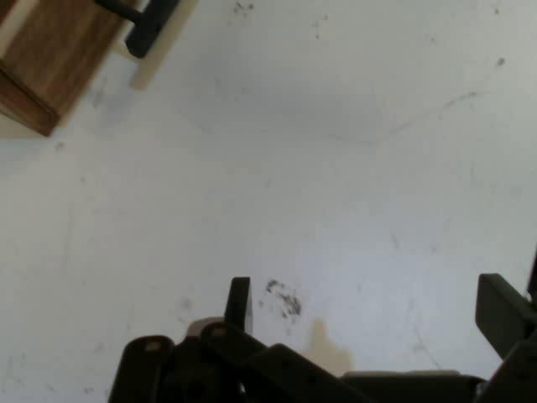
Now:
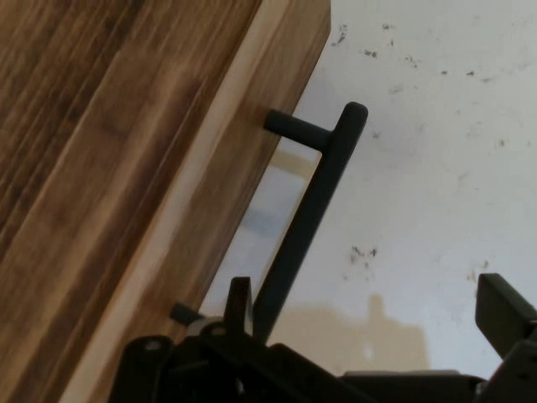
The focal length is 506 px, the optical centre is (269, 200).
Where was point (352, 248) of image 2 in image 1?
[236, 4]
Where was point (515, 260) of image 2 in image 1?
[346, 17]
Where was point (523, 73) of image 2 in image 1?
out of view
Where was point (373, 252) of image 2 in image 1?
[251, 7]
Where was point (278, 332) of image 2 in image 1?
[176, 57]
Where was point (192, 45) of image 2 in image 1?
out of view
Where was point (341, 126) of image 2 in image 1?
out of view
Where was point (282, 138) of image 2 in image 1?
out of view
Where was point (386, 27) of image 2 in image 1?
out of view
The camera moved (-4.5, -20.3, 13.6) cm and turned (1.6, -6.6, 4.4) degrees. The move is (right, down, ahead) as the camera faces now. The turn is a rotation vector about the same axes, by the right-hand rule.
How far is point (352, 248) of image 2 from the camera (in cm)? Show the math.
Same point in image 1: (236, 4)
Lens distortion: small
Without the rotation = (236, 4) rotated by (-1.6, 6.6, -4.4) degrees = (280, 21)
Disparity in y = 21 − 248 = -227 px
Pixels from centre = 21 − 200 = -179 px
Depth = (focal length × move down − pixels from centre × move ahead) / disparity = (506 × (-20.3) − (-179) × 13.6) / (-227) = (-10271.8 − (-2434.4)) / (-227) = -7837.4 / (-227) = 34.5 cm
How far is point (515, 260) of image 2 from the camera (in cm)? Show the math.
Same point in image 1: (346, 17)
Lens distortion: small
Without the rotation = (346, 17) rotated by (-1.6, 6.6, -4.4) degrees = (392, 21)
Disparity in y = 21 − 260 = -239 px
Pixels from centre = 21 − 200 = -179 px
Depth = (focal length × move down − pixels from centre × move ahead) / disparity = (506 × (-20.3) − (-179) × 13.6) / (-239) = (-10271.8 − (-2434.4)) / (-239) = -7837.4 / (-239) = 32.8 cm
